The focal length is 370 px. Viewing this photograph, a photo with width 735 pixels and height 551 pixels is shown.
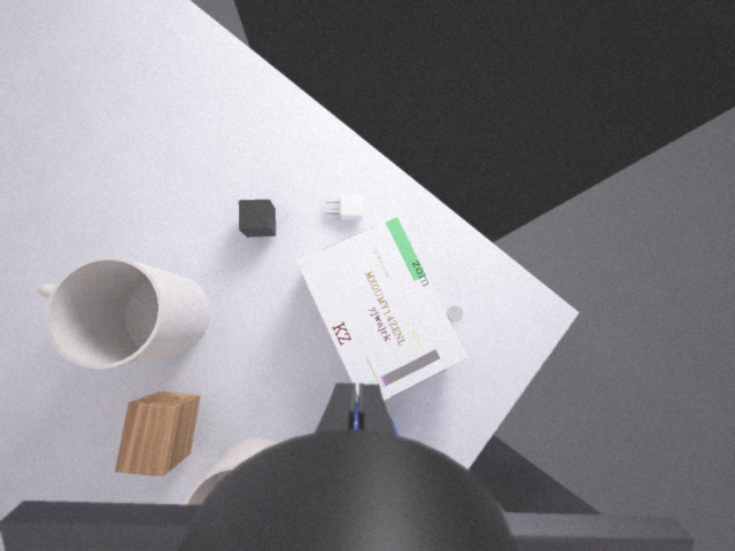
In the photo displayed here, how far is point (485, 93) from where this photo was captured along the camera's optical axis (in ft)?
2.458

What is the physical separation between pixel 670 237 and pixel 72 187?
68.61 inches

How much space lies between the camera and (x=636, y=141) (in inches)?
24.10

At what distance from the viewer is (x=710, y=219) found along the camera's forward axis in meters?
1.381

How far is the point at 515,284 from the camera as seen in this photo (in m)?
0.428

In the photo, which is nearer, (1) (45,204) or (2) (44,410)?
(2) (44,410)

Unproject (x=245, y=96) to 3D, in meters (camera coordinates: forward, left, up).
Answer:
(0.439, 0.147, 0.215)

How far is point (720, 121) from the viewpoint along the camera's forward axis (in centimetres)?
144.2

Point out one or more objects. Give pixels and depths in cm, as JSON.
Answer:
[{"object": "block", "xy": [257, 218], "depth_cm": 38.6}, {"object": "mug", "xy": [123, 313], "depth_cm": 38.9}, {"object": "coin", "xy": [455, 313], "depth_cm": 41.6}, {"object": "box", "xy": [381, 309], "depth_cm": 35.2}, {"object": "plug", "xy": [348, 207], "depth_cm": 41.2}]

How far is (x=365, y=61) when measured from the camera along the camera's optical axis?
92.8cm

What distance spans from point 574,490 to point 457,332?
1.189 meters

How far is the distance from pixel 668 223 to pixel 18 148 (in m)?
1.800

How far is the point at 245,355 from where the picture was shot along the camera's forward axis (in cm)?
39.9

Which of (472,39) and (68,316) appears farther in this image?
(472,39)

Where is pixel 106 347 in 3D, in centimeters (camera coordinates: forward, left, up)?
(34.0, 24.3, -6.7)

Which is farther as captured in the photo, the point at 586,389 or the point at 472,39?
the point at 586,389

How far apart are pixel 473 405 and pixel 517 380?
0.058m

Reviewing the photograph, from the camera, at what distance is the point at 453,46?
27.86 inches
